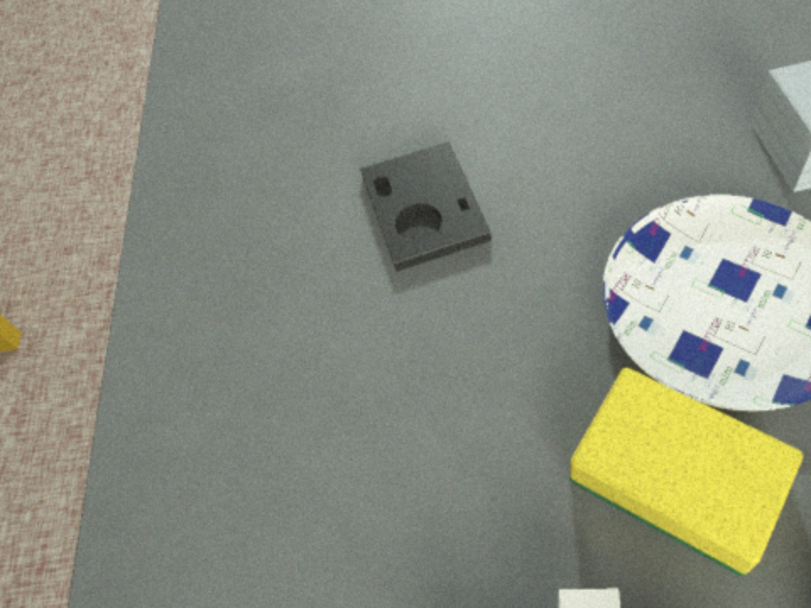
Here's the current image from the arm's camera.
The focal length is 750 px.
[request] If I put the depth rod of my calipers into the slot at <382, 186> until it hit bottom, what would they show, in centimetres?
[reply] 0.7
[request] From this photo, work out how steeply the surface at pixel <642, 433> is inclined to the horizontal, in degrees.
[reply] 0
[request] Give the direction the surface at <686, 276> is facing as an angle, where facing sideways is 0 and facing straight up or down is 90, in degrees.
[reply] 90
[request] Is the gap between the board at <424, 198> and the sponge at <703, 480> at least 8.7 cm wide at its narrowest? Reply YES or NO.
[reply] YES
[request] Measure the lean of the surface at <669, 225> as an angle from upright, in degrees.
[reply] 63
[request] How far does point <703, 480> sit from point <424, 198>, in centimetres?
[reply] 26.5
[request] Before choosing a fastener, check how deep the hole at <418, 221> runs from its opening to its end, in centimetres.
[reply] 0.8
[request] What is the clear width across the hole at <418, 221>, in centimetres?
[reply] 3.3
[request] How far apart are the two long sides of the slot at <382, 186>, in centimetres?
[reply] 1.1
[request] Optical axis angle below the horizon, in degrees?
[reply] 56
